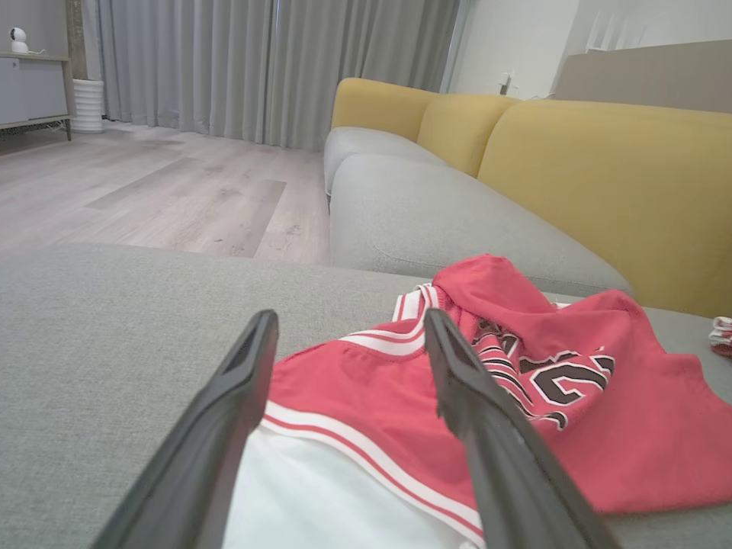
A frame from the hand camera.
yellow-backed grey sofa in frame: Yes.
